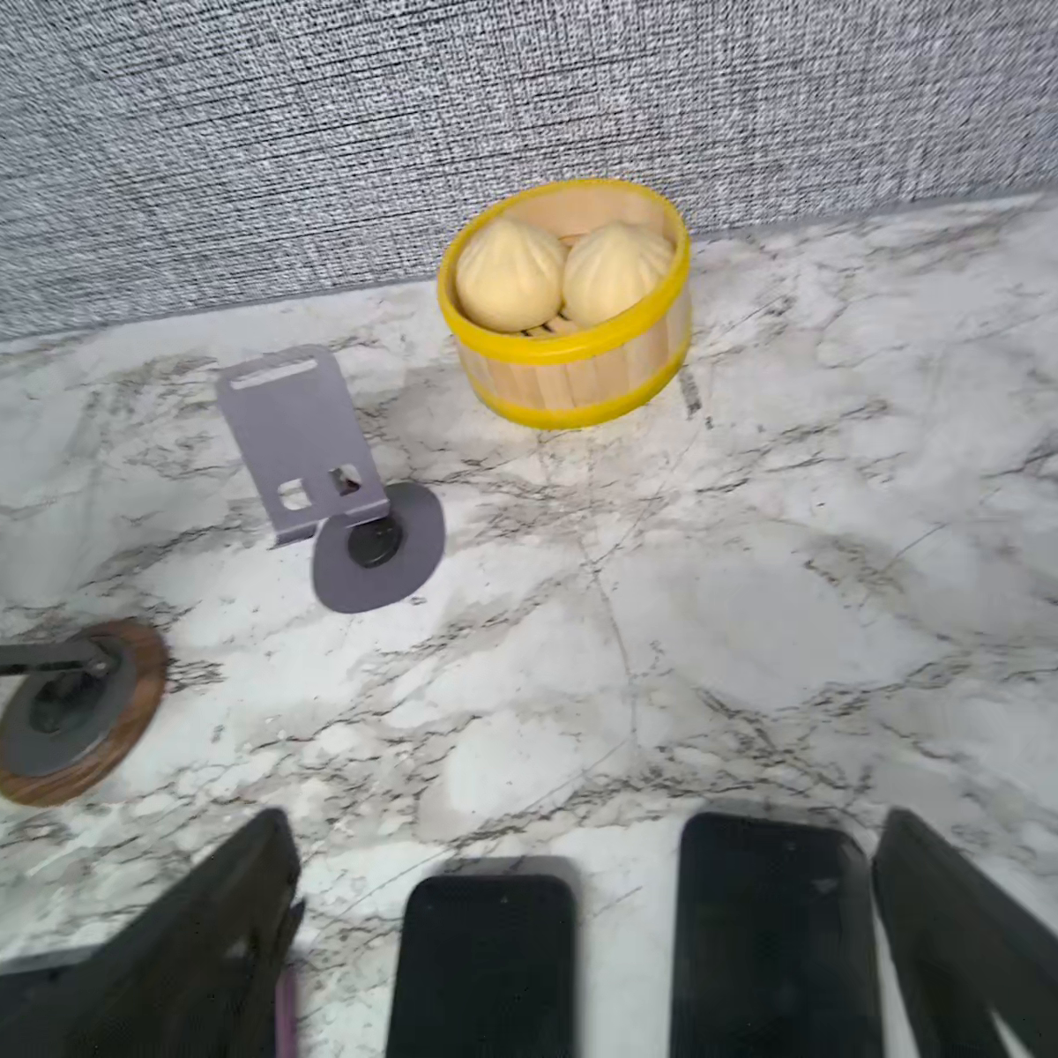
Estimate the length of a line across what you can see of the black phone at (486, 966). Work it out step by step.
Actual size ≈ 7.1 cm
Opposite edges: (398, 966), (574, 966)
Apparent size = 574 − 398 = 176 px
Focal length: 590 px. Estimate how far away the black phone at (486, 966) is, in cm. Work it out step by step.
Depth = focal length × actual size ÷ apparent size = 590 × 7.1 ÷ 176 = 23.8 cm
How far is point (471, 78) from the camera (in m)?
0.41
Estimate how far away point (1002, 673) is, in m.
0.26
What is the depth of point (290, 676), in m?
0.33
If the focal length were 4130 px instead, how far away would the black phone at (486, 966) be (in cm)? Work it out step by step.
Depth = focal length × actual size ÷ apparent size = 4130 × 7.1 ÷ 176 = 166.6 cm
